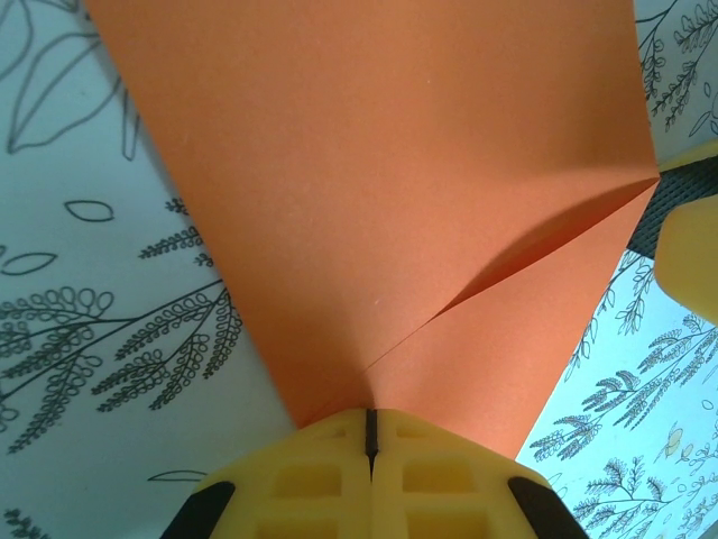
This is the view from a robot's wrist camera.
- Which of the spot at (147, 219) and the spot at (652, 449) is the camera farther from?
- The spot at (652, 449).
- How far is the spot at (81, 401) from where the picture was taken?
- 2.6 inches.
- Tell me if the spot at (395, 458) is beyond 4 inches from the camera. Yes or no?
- No.
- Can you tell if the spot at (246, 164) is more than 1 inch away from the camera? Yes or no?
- Yes.
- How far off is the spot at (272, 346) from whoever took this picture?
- 3.1 inches.
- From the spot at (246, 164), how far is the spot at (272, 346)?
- 1.2 inches.
